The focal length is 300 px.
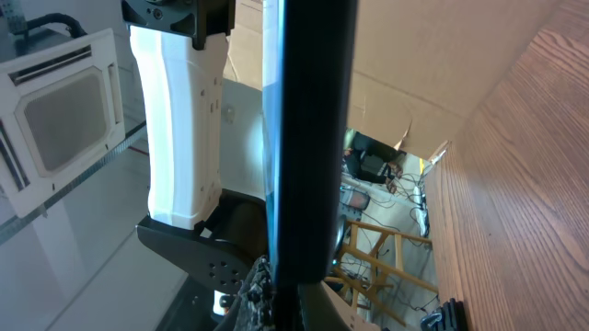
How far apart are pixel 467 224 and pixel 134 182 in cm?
374.9

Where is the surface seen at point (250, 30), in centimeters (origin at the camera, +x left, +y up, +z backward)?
(10.1, 32.8, -73.1)

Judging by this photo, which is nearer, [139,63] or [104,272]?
[139,63]

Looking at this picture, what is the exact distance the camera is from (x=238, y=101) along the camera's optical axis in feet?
12.836

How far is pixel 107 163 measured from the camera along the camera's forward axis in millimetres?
2968

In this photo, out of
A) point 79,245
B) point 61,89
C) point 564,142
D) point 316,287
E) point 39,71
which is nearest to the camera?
point 316,287

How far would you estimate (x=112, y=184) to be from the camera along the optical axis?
3241mm

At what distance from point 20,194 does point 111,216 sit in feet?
5.336

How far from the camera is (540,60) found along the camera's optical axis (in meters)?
0.564

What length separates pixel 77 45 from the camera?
185.8 centimetres

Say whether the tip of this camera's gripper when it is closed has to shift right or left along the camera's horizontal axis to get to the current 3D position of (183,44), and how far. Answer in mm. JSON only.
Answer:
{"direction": "left", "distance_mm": 78}

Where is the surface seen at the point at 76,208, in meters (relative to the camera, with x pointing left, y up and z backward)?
(2.060, -0.423, -2.835)

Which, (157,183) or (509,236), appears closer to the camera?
(157,183)

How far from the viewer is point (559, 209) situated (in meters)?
0.392

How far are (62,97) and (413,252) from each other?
284.2cm

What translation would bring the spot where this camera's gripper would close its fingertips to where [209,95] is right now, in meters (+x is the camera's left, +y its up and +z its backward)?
(0.068, 0.092, -0.153)

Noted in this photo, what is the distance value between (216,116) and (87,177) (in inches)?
126.37

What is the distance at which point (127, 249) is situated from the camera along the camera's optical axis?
3525mm

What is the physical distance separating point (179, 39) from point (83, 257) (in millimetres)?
3650

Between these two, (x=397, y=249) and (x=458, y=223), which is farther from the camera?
(x=397, y=249)

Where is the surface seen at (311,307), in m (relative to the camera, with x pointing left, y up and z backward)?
(-0.004, -0.030, -0.062)

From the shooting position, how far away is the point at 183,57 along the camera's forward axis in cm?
21.9

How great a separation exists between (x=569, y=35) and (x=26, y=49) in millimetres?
2280

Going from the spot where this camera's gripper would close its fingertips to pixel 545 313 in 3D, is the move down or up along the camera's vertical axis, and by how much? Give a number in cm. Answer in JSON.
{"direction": "down", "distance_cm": 14.2}

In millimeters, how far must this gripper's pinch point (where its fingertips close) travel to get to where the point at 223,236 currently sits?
220

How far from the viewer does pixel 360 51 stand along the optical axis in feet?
2.567

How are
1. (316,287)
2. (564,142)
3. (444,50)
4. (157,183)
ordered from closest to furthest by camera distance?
1. (316,287)
2. (157,183)
3. (564,142)
4. (444,50)
